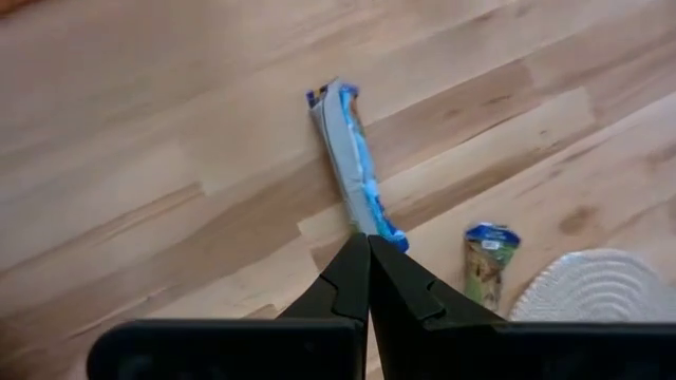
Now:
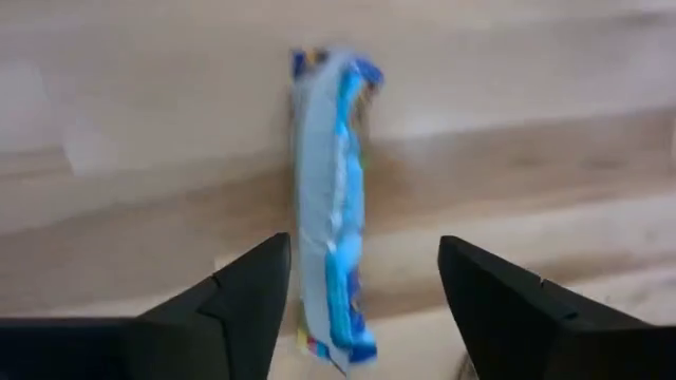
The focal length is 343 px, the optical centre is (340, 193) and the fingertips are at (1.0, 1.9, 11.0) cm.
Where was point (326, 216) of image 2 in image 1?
[354, 167]
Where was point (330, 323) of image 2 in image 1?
[377, 228]
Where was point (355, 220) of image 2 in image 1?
[369, 169]
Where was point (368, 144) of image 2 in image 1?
[361, 129]
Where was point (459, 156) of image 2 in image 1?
[413, 121]
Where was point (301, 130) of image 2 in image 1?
[326, 127]
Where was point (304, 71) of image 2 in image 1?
[316, 100]
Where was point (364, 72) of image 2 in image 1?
[349, 89]
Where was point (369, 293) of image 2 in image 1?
[392, 216]
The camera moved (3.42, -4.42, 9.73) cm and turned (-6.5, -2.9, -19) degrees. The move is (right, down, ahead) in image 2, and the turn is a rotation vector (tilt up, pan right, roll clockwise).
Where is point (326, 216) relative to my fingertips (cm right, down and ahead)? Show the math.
Match in image 1: (354, 167)
Lens distortion: small
Without the rotation = (354, 167) rotated by (6.5, 2.9, 19) degrees = (386, 137)
Shift in y = 137 - 216 = -79 px
Pixels from centre = 137 - 193 = -56 px
Depth = (focal length · move down - pixels from centre · move ahead) / shift = (343 · (-4.42) - (-56) · 9.73) / (-79) = (-1516.06 - (-544.88)) / (-79) = -971.18 / (-79) = 12.3 cm
Right of the camera = (x - centre x) · depth / focal length = (326 - 340) · 12.3 / 343 = -0.5 cm
Down from the camera = (y - centre y) · depth / focal length = (216 - 193) · 12.3 / 343 = 0.8 cm
Offset = (right, down, depth) - fingertips = (-0.5, 0.8, 12.3) - (1.0, 1.9, 11.0) = (-1.5, -1.1, 1.3) cm
Would the fingertips close on that exact spot? no
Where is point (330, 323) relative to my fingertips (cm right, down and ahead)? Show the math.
Match in image 1: (377, 228)
Lens distortion: small
Without the rotation = (377, 228) rotated by (6.5, 2.9, 19) degrees = (387, 203)
Shift in y = 203 - 323 = -120 px
Pixels from centre = 203 - 193 = 10 px
Depth = (focal length · move down - pixels from centre · move ahead) / shift = (343 · (-4.42) - 10 · 9.73) / (-120) = (-1516.06 - 97.3) / (-120) = -1613.36 / (-120) = 13.4 cm
Right of the camera = (x - centre x) · depth / focal length = (330 - 340) · 13.4 / 343 = -0.4 cm
Down from the camera = (y - centre y) · depth / focal length = (323 - 193) · 13.4 / 343 = 5.1 cm
Offset = (right, down, depth) - fingertips = (-0.4, 5.1, 13.4) - (1.0, 1.9, 11.0) = (-1.4, 3.2, 2.4) cm
Would the fingertips close on that exact spot? no
